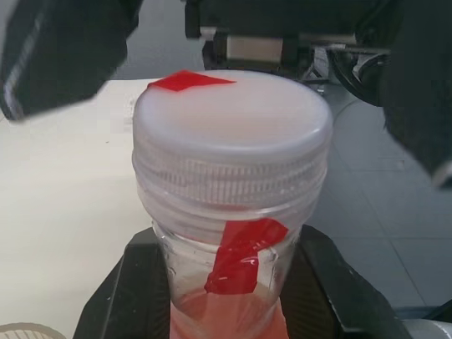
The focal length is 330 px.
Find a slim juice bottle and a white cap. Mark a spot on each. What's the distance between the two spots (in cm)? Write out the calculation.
Slim juice bottle: at (237, 195), depth ~ 5.4 cm
White cap: at (254, 166), depth ~ 5.2 cm
Offset across the image ~ 0.5 cm
Depth offset = 5.4 - 5.2 = 0.2 cm
Straight-line distance = sqrt(offset across the image**2 + depth offset**2) = sqrt(0.5**2 + 0.2**2) = 0.5 cm
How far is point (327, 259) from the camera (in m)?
0.07
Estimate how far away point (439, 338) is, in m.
0.35
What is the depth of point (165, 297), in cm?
7.1
